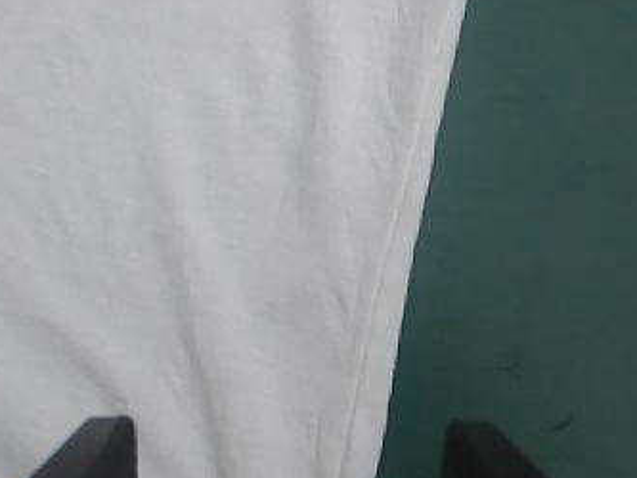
### 0.2 m — is point (x=454, y=75) closer than that to the camera? Write 1 for yes and 0 for no.
0

### What is the distance between the camera and point (x=138, y=64)?
Depth: 0.306 m.

### Would point (x=465, y=293) be more than 0.1 m from the camera in this shot? Write 1 for yes and 0 for no.
1

### How far away from the viewer does point (x=88, y=159) sit?
The camera is 0.305 m from point (x=88, y=159).

### Give me the range from the camera to point (x=241, y=163).
It's 0.300 m away.

### How far does point (x=381, y=100) sit from point (x=132, y=102)?
roughly 0.081 m

